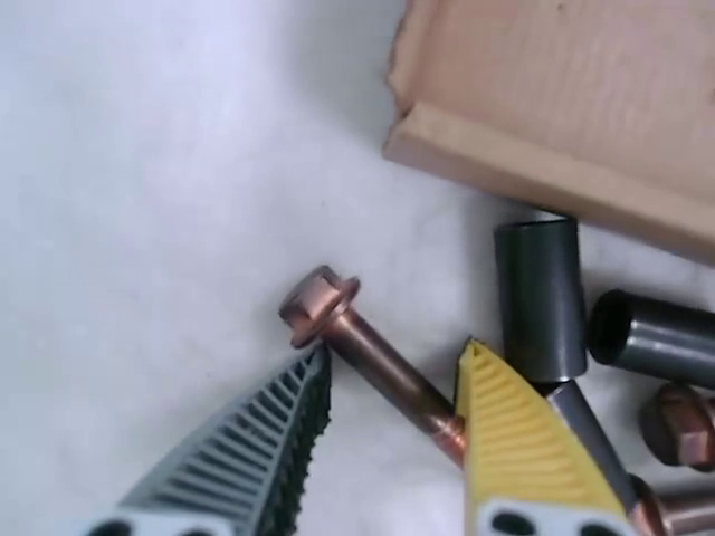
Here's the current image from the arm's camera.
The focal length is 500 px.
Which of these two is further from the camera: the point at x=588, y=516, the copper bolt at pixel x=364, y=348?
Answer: copper bolt at pixel x=364, y=348
